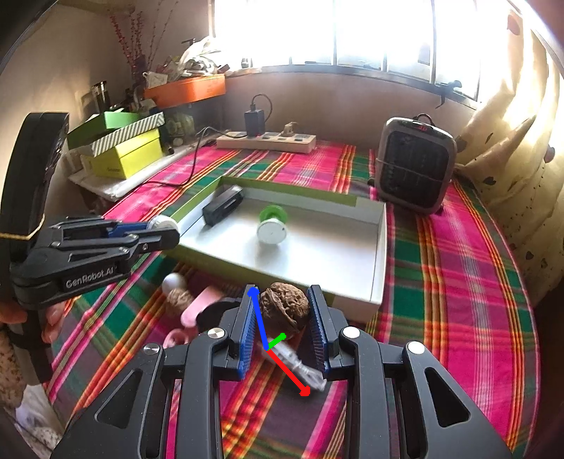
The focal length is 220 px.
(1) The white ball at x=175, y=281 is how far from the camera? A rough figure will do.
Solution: Approximately 7 in
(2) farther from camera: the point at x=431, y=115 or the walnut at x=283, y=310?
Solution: The point at x=431, y=115
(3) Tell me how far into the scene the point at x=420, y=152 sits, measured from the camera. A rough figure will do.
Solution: Approximately 9 in
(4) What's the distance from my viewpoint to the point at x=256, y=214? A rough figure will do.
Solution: Approximately 12 in
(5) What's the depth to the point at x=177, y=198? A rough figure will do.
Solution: Approximately 14 in
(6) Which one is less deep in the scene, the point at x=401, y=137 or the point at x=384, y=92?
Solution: The point at x=401, y=137
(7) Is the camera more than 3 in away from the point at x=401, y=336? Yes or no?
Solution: Yes
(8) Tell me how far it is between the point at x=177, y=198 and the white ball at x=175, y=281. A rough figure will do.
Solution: Approximately 8 in
